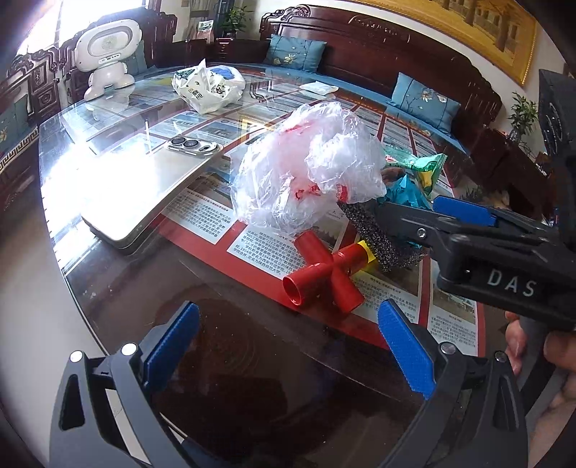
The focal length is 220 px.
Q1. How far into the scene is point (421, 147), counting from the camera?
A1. 42.4 cm from the camera.

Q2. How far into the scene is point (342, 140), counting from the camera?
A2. 12.6 cm from the camera.

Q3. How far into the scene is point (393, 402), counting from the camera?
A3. 10.3 cm from the camera.

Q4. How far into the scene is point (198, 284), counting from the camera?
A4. 13.4 cm from the camera.

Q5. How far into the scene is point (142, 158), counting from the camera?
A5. 18.8 cm from the camera.

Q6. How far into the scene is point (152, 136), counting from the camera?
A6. 24.5 cm from the camera.

